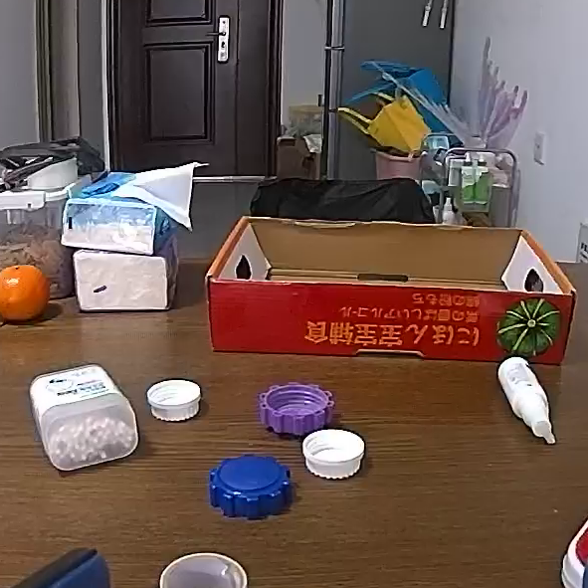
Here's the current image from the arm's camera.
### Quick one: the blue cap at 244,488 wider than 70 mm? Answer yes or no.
no

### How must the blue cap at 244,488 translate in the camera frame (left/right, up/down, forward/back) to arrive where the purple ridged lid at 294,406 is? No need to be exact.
right 23 mm; up 46 mm; forward 109 mm

